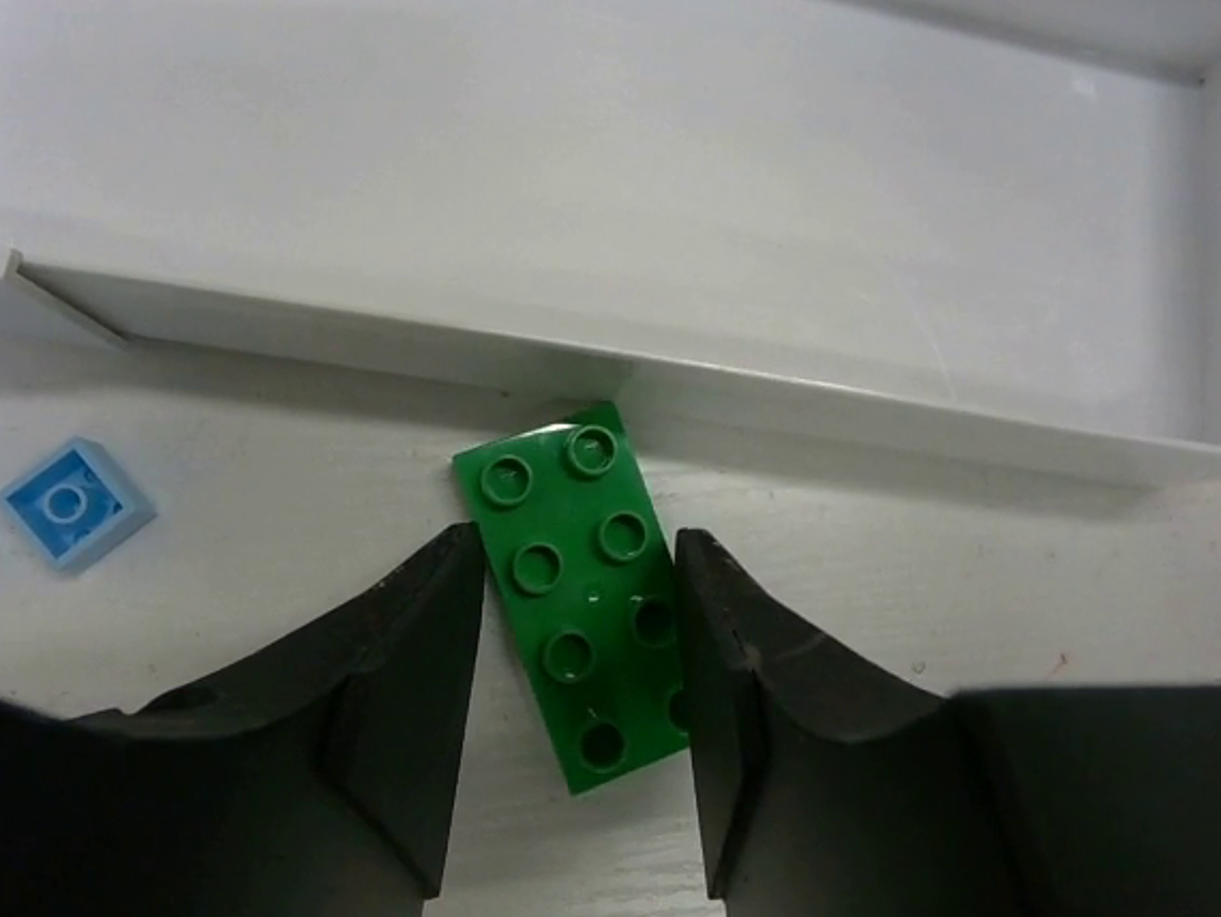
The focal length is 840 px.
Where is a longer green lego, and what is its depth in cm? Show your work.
Pixel: (560, 504)
Endpoints: (533, 432), (650, 763)
Apparent span = sqrt((650 - 533)^2 + (763 - 432)^2) = 351 px
Actual span: about 6.2 cm
Distance from the camera = focal length * actual span / apparent span = 840 * 6.2 / 351 = 14.8 cm
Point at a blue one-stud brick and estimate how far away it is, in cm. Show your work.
Pixel: (73, 504)
Endpoints: (43, 463), (110, 549)
Apparent span = sqrt((110 - 43)^2 + (549 - 463)^2) = 109 px
Actual span: about 1.7 cm
Distance from the camera = focal length * actual span / apparent span = 840 * 1.7 / 109 = 13.1 cm
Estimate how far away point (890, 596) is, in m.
0.169
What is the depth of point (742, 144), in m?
0.174
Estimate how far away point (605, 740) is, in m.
0.147
